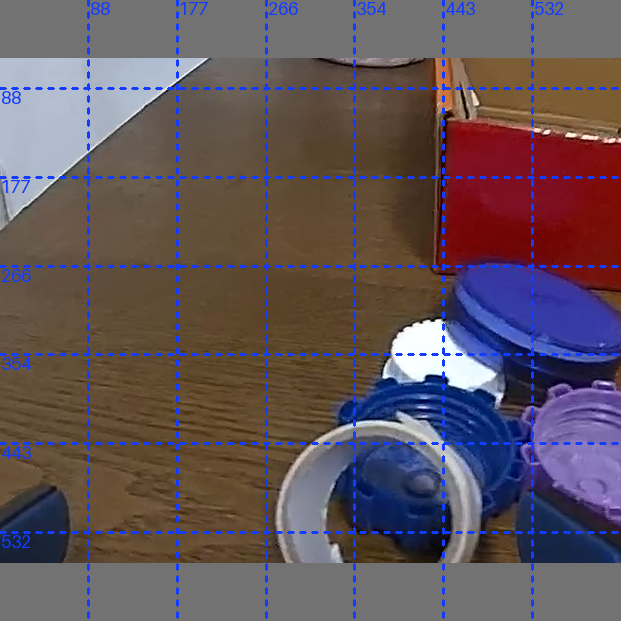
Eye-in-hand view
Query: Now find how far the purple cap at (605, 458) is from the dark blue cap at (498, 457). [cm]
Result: Around 3.2 centimeters, point to point.
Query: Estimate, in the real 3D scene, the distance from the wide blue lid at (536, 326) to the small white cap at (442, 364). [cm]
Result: 3.3 centimeters or so.
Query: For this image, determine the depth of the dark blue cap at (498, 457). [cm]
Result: I'd estimate 18.1 centimeters.
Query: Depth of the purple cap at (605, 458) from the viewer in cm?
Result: The purple cap at (605, 458) sits about 18.2 centimeters away.
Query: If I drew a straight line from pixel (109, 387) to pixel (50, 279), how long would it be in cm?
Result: Estimated: 8.6 centimeters.
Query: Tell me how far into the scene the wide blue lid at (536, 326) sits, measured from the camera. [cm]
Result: The wide blue lid at (536, 326) sits about 21.8 centimeters away.
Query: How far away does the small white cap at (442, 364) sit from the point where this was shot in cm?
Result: 21.9 centimeters, roughly.
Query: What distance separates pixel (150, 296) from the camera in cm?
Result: Somewhere near 28.6 centimeters.
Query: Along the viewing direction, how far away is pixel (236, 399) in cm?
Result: 23.2 centimeters or so.
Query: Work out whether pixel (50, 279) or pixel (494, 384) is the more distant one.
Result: It's pixel (50, 279).
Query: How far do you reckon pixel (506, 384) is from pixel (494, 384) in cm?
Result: approx 1.1 centimeters
